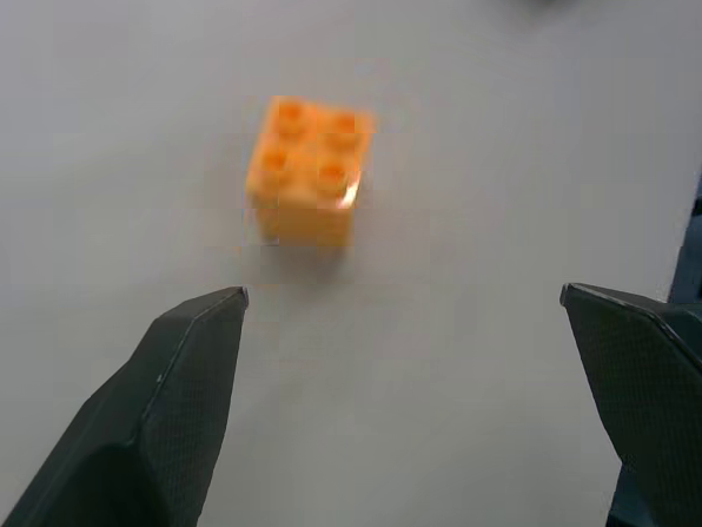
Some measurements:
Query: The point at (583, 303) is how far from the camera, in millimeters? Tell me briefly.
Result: The camera sees the point at (583, 303) at a depth of 92 millimeters.
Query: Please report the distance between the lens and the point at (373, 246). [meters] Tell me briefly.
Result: From the viewpoint of this photo, the point at (373, 246) is 0.153 meters away.
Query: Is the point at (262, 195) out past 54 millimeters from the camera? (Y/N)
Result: Y.
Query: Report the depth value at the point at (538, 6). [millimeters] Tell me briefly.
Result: The estimated depth of the point at (538, 6) from the camera is 187 millimeters.
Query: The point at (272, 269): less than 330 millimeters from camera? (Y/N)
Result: Y.
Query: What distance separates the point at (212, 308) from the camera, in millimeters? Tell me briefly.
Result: The point at (212, 308) lies at roughly 82 millimeters from the camera.
